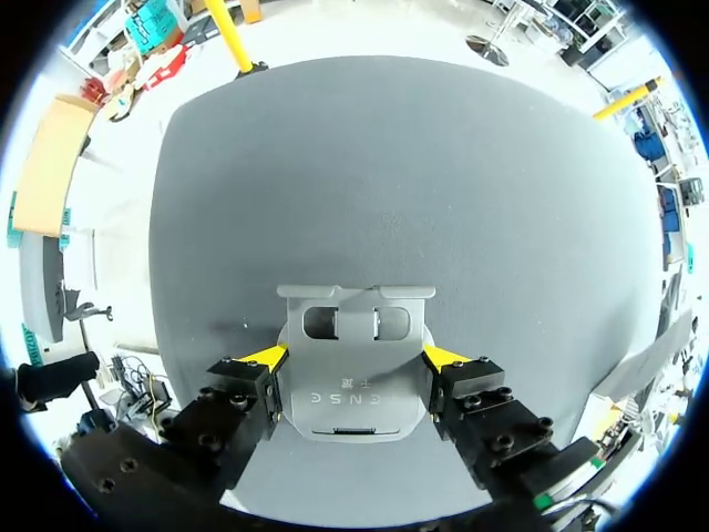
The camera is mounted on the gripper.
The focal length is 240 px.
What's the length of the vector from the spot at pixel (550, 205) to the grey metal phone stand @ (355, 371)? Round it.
around 24 cm
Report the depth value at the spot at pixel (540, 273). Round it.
around 18 cm
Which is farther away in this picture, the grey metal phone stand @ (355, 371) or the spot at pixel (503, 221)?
the spot at pixel (503, 221)
